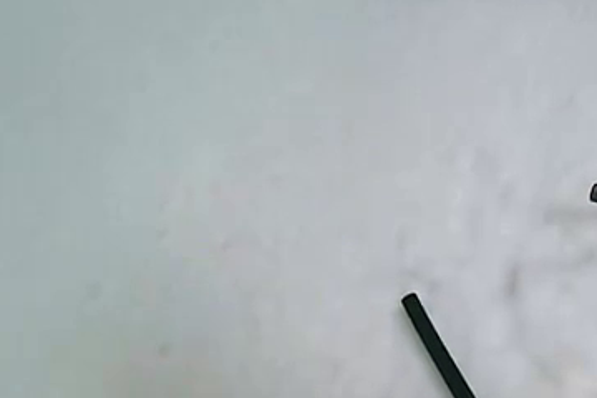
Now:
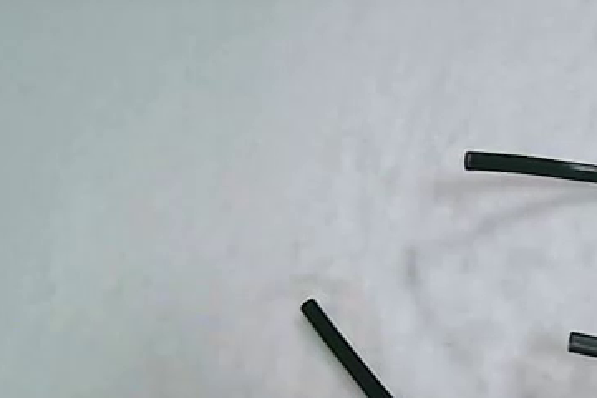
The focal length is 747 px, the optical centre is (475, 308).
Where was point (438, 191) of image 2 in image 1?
[550, 214]
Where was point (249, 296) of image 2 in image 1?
[353, 278]
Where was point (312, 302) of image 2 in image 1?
[413, 297]
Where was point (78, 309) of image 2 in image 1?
[188, 259]
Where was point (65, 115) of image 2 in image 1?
[202, 74]
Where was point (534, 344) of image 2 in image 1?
out of view
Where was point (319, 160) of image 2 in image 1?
[438, 163]
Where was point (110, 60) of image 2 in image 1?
[252, 31]
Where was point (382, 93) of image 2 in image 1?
[508, 112]
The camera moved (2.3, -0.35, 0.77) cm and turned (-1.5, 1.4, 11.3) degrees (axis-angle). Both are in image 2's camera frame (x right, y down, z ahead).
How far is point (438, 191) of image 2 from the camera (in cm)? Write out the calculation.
In image 1: (550, 214)
Lens distortion: small
Without the rotation = (550, 214) rotated by (1.5, -1.4, -11.3) degrees = (510, 183)
Disparity in x = 510 − 438 = 72 px
Pixels from centre = 510 − 475 = 35 px
Depth = (focal length × move right − pixels from centre × move ahead) ÷ disparity = (747 × 2.3 − 35 × 0.77) ÷ 72 = (1718.1 − 26.95) ÷ 72 = 1691.15 ÷ 72 = 23.5 cm
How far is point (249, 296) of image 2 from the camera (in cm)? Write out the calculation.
In image 1: (353, 278)
Lens distortion: small
Without the rotation = (353, 278) rotated by (1.5, -1.4, -11.3) degrees = (329, 285)
Disparity in x = 329 − 249 = 80 px
Pixels from centre = 329 − 475 = -146 px
Depth = (focal length × move right − pixels from centre × move ahead) ÷ disparity = (747 × 2.3 − (-146) × 0.77) ÷ 80 = (1718.1 − (-112.42)) ÷ 80 = 1830.52 ÷ 80 = 22.9 cm
